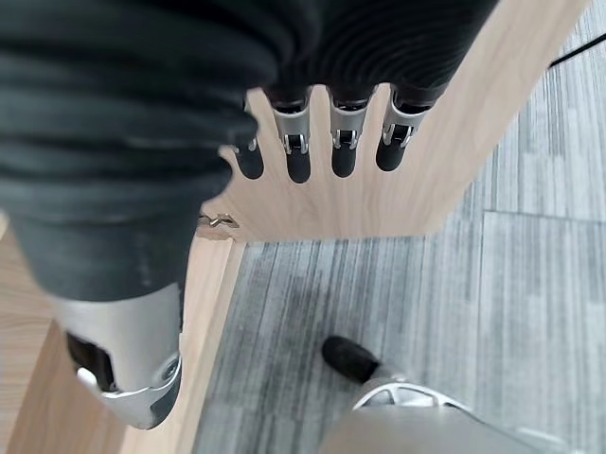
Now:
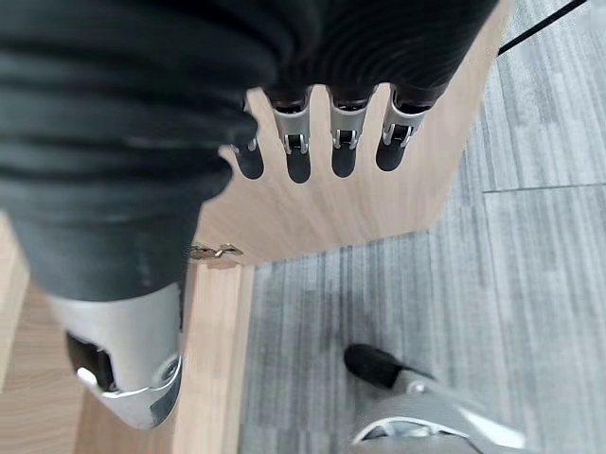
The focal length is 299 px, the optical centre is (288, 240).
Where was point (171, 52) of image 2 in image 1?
on the gripper
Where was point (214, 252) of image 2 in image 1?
[210, 220]
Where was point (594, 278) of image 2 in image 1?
[571, 309]
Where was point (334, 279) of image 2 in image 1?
[325, 270]
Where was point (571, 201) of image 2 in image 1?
[563, 234]
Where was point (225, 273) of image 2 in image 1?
[216, 245]
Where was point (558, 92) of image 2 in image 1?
[569, 127]
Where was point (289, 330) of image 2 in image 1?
[271, 313]
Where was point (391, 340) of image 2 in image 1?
[371, 338]
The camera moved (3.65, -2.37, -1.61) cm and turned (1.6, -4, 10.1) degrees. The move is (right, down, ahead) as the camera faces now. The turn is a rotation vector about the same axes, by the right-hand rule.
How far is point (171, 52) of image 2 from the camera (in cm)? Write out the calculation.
Same point in image 1: it moves with the camera, so can't triangulate
Depth by eye: about 4.6 cm
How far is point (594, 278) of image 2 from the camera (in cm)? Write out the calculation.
Same point in image 1: (571, 309)
Lens distortion: small
Without the rotation = (571, 309) rotated by (-1.6, 4, -10.1) degrees = (624, 266)
Shift in x = 624 - 594 = 30 px
Pixels from centre = 624 - 288 = 336 px
Depth = (focal length * move right - pixels from centre * move ahead) / shift = (299 * 3.65 - 336 * (-1.61)) / 30 = (1091.35 - (-540.96)) / 30 = 1632.31 / 30 = 54.4 cm
